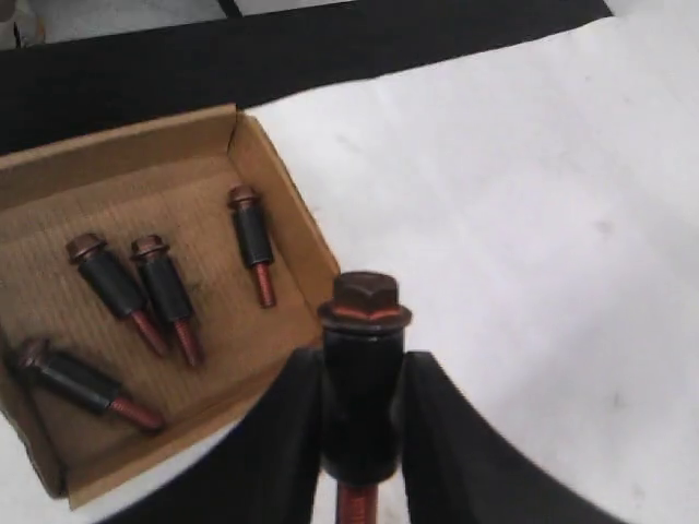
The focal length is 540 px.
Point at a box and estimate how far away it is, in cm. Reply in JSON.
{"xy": [158, 177], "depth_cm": 28.6}
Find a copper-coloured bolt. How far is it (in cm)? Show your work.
Location: (244, 201)
Endpoints: (240, 185), (269, 307)
Span in pixels = sqrt((269 - 240)^2 + (307 - 185)^2) = 125 px
Physical span: about 6.8 cm
Depth = focal length * physical span / span in pixels = 540 * 6.8 / 125 = 29.4 cm
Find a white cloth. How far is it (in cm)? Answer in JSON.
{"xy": [518, 180], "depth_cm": 40.6}
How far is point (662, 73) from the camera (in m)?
0.525
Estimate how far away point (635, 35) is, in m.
0.523
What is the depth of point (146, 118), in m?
0.295
